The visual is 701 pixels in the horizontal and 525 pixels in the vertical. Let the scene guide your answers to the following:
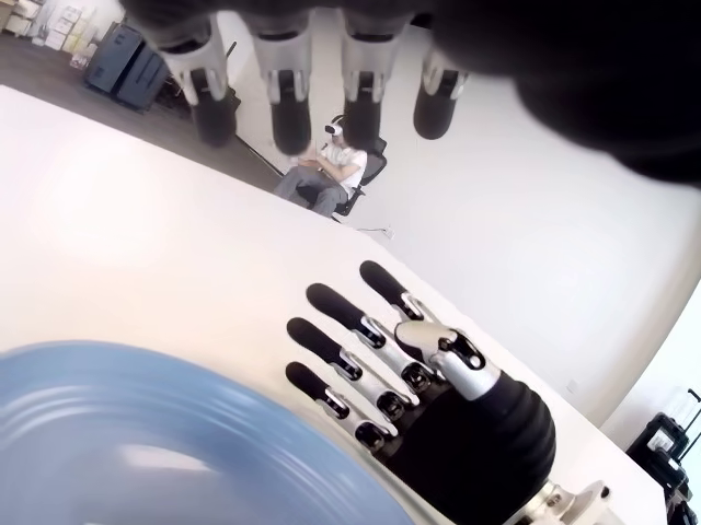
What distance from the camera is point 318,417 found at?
298 mm

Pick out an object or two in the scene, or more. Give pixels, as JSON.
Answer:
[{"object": "seated person", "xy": [329, 175]}]

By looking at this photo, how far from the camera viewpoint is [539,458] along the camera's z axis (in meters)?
0.210
